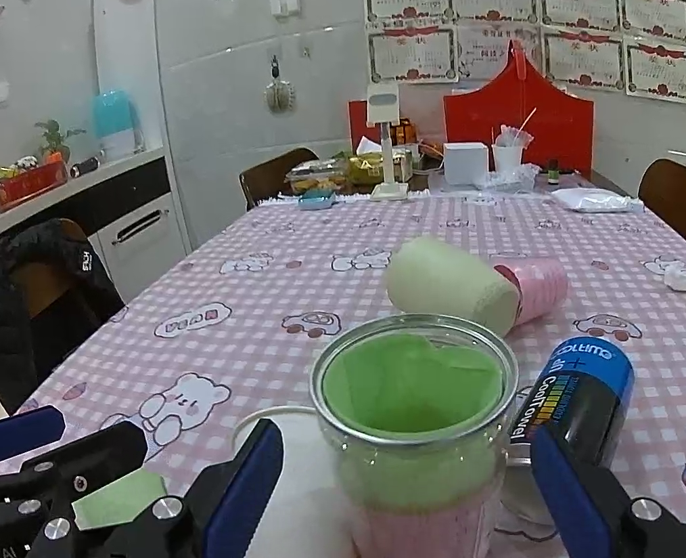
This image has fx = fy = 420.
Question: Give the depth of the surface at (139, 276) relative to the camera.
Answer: 56.1 in

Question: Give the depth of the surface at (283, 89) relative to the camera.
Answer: 52.4 in

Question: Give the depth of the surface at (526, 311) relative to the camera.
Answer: 13.6 in

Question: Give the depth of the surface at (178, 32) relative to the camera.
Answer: 51.8 in

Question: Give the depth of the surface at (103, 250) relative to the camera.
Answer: 49.1 in

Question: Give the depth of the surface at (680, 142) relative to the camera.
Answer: 39.5 in

